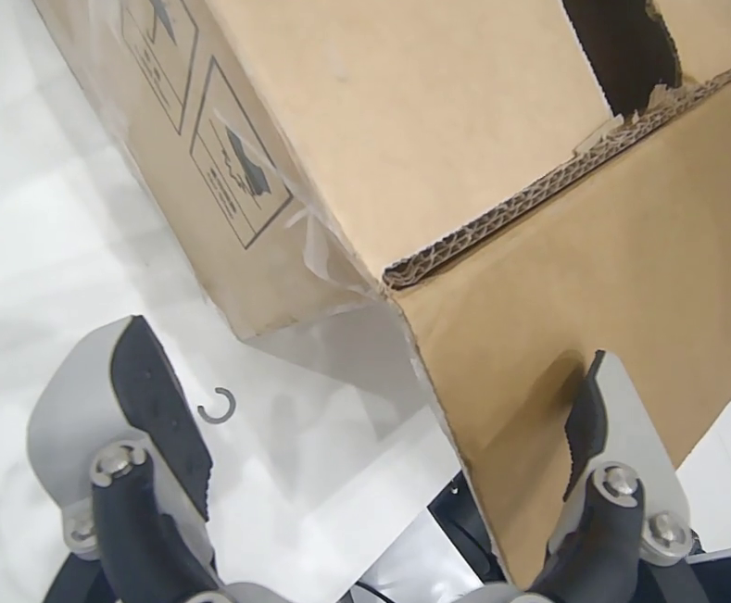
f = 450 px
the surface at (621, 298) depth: 0.141m
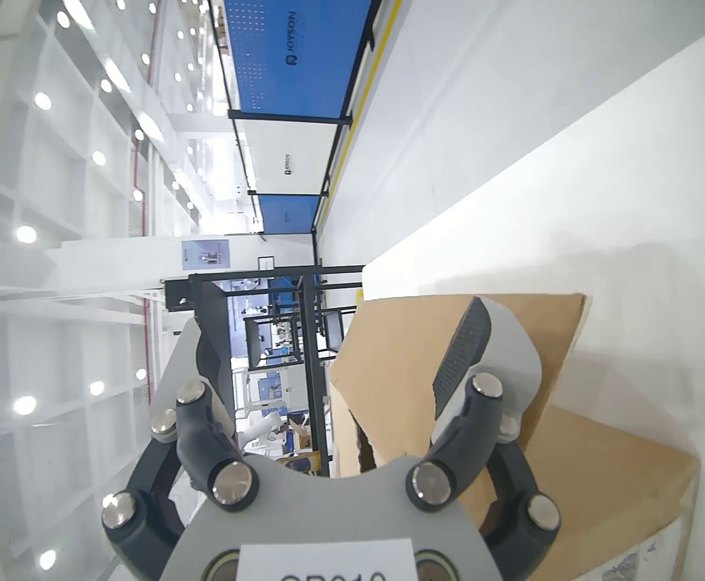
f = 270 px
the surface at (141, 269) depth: 3.603m
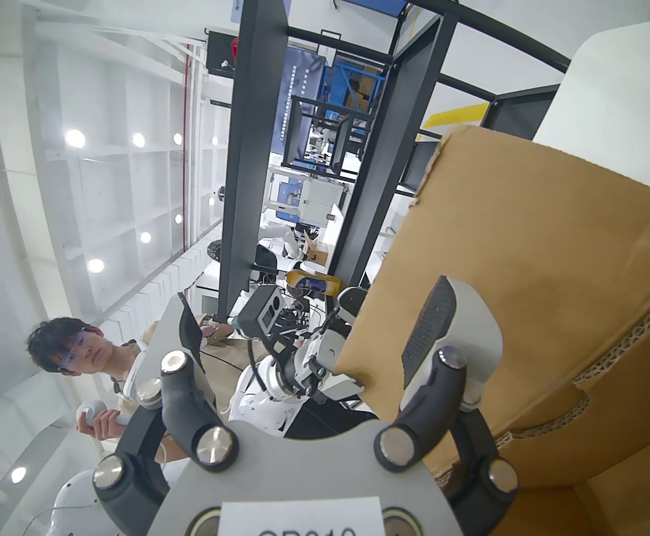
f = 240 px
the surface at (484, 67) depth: 1.374m
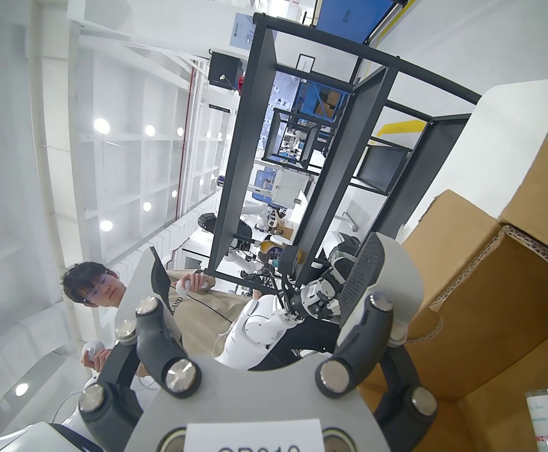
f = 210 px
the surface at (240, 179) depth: 0.703m
